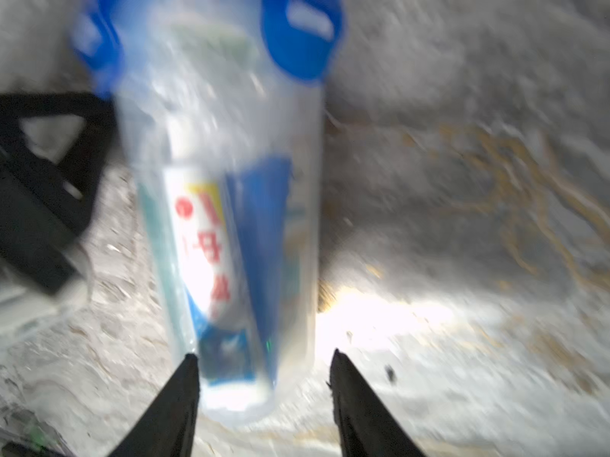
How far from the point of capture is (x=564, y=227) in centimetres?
11.7

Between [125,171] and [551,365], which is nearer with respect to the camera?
[551,365]

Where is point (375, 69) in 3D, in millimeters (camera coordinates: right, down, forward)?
(31, -68, 121)

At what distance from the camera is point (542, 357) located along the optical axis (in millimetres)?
128

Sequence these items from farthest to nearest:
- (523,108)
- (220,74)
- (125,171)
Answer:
1. (125,171)
2. (523,108)
3. (220,74)

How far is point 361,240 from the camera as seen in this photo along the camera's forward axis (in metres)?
0.138

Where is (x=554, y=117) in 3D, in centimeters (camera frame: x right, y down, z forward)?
(9.3, -4.0, 11.1)

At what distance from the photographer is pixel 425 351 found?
0.140 meters

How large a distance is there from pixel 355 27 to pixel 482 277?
4.73 inches

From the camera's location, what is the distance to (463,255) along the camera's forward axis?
0.128 metres

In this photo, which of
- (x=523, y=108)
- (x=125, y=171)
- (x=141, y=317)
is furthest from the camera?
(x=141, y=317)

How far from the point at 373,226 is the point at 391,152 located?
0.034 metres

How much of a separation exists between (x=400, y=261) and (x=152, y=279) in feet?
0.558

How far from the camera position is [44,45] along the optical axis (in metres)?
0.168

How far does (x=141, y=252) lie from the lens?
0.586ft

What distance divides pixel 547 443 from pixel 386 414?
0.119m

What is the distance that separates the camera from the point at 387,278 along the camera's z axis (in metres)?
0.138

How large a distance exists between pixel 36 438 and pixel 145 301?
1.012 feet

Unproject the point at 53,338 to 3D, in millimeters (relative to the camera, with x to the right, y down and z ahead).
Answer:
(-261, 107, 232)

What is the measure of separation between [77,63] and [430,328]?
0.914 feet

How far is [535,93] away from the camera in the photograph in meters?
0.111

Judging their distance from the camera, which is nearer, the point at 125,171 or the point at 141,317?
the point at 125,171

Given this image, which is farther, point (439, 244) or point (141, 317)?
point (141, 317)
